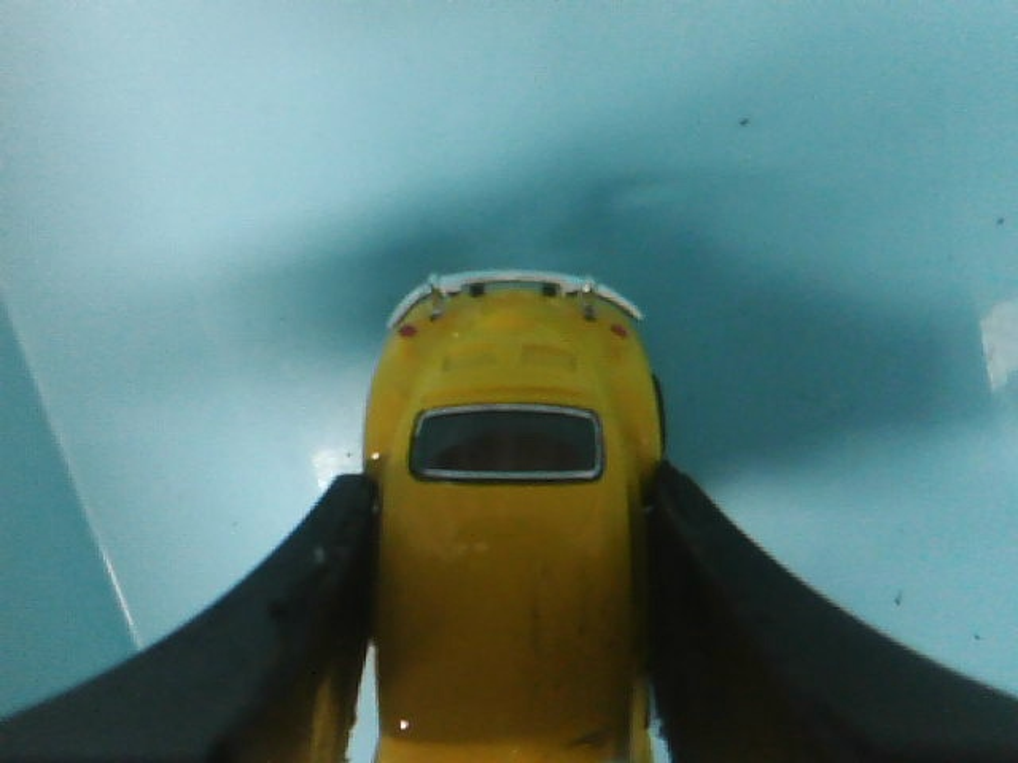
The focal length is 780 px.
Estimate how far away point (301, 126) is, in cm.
14.6
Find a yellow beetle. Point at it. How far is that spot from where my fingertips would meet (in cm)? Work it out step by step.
Where the fingertips would meet: at (507, 572), depth ≈ 11.6 cm
Yellow beetle: at (514, 425), depth ≈ 10.5 cm
Forward = object depth - fingertip depth = 10.5 - 11.6 = -1.1 cm
Right of the fingertips ≈ 0.1 cm
Down from the fingertips ≈ -2.3 cm
Straight-line distance = √(forward² + right² + down²) = √((-1.1)² + 0.1² + (-2.3)²) = 2.6 cm
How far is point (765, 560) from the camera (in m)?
0.093
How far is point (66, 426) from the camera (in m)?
0.161
